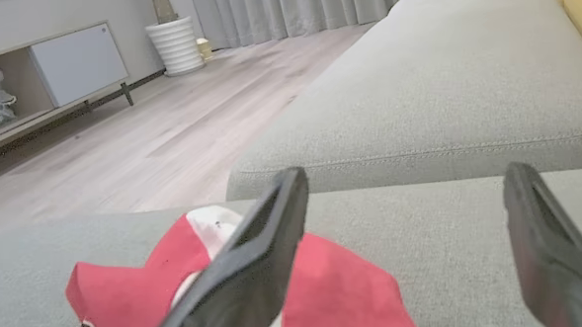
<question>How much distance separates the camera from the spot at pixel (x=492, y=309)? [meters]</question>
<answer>0.246 meters</answer>
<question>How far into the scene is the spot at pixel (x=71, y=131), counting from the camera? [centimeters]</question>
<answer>288.9 centimeters</answer>
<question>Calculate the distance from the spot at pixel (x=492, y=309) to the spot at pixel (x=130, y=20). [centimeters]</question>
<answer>371.4 centimeters</answer>
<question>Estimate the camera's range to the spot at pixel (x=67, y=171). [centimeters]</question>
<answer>219.2 centimeters</answer>
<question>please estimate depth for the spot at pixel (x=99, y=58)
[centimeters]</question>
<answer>291.0 centimeters</answer>
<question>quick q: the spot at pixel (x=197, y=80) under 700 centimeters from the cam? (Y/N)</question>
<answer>Y</answer>
